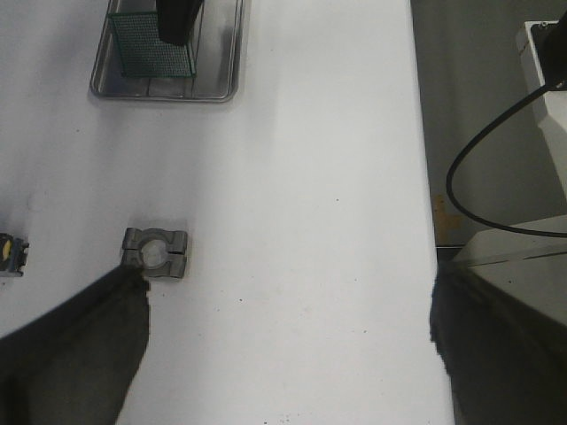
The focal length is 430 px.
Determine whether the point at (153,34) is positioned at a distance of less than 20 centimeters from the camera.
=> No
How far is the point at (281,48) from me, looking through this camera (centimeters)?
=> Roughly 45.3 centimeters from the viewpoint.
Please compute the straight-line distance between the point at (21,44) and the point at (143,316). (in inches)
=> Best guess: 18.5 inches.
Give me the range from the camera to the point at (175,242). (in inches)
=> The point at (175,242) sits about 14.4 inches away.
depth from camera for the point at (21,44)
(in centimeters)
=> Roughly 45.8 centimeters from the viewpoint.
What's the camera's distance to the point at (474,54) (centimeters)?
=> 131.5 centimeters.
